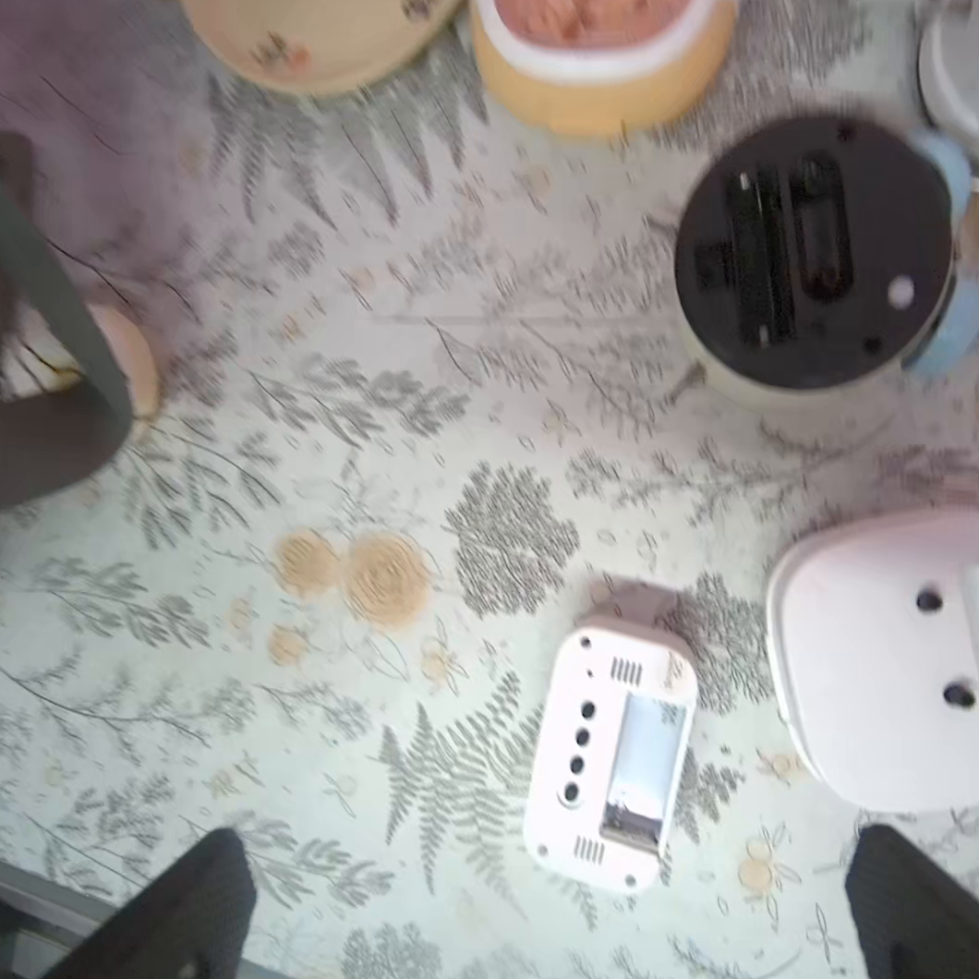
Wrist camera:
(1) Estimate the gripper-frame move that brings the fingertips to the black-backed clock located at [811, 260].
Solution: Right: 82 mm, then up: 67 mm, then forward: 152 mm.
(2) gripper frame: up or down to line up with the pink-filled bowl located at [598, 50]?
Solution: Up.
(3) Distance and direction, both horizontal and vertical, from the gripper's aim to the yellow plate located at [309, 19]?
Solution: Left: 114 mm, then up: 151 mm.
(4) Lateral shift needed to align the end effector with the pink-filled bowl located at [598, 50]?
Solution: Right: 15 mm.
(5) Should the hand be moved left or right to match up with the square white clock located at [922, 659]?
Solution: Right.
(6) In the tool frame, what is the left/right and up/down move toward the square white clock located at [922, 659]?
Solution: Right: 122 mm, then down: 45 mm.
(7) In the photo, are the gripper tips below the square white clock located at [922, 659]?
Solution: Yes.
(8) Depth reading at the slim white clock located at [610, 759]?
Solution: 236 mm.
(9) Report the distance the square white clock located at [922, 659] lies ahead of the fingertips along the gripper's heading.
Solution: 104 mm.
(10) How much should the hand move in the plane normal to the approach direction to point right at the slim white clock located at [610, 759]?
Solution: Right: 21 mm, then down: 95 mm.
